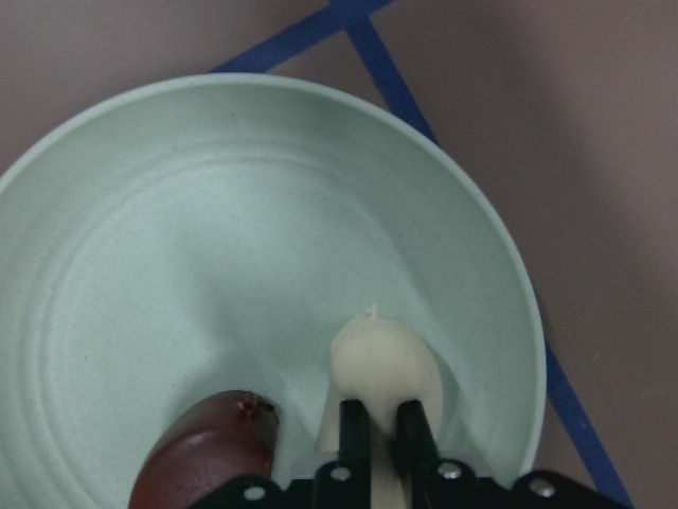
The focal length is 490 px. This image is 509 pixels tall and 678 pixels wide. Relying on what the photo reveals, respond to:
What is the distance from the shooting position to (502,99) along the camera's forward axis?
0.610 feet

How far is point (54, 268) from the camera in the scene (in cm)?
17.1

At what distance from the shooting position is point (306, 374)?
0.600 ft

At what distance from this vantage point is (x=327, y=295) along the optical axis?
0.597 feet

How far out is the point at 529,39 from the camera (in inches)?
7.29

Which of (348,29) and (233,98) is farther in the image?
(348,29)

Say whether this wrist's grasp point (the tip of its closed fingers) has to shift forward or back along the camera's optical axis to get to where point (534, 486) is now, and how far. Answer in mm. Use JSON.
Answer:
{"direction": "back", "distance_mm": 55}

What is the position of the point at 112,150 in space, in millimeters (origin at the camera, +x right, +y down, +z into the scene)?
(-76, -35, 162)

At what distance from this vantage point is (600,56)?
0.187 metres

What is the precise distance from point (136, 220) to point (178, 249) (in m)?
0.018

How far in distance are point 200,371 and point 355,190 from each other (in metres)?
0.087

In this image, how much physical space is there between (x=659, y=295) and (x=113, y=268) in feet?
0.681

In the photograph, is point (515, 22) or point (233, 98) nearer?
point (233, 98)

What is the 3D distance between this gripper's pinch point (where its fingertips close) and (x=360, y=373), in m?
0.020

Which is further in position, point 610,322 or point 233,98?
point 610,322

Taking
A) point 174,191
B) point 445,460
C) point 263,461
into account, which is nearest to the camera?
point 445,460

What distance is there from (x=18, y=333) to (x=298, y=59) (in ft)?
0.453

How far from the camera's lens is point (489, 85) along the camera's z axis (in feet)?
0.608

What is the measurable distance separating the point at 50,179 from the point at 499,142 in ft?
0.517

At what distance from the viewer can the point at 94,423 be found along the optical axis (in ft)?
0.583

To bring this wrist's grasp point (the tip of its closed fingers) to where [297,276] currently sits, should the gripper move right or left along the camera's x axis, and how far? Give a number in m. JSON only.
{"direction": "left", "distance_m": 0.029}

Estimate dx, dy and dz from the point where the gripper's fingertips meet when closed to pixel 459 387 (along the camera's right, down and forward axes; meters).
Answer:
(0.031, -0.009, 0.021)

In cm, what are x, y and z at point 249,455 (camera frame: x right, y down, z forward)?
(-2.8, 6.1, 15.0)

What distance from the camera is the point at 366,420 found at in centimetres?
14.4

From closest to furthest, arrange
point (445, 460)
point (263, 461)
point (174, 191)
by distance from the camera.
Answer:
1. point (445, 460)
2. point (263, 461)
3. point (174, 191)

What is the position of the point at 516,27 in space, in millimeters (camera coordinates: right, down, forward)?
(66, -86, 185)

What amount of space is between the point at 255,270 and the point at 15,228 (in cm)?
7.9
